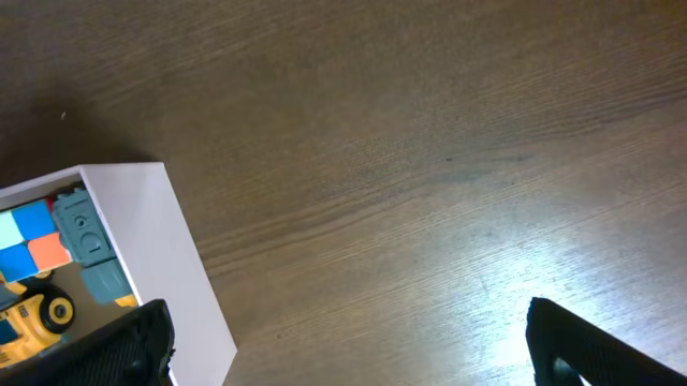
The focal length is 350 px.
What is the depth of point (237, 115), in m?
0.301
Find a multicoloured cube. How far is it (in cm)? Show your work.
Position in the image: (34, 252)
Edges: (16, 208), (38, 273)
Size in pixels = √((38 − 16)² + (273 − 208)²) = 69 px
Real size ≈ 5.0 cm
Depth = focal length × real size ÷ size in pixels = 350 × 5.0 ÷ 69 = 25.4 cm
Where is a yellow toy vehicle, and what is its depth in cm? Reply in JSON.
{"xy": [37, 317], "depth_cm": 27.1}
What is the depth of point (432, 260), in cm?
32.3
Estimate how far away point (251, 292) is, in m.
0.317
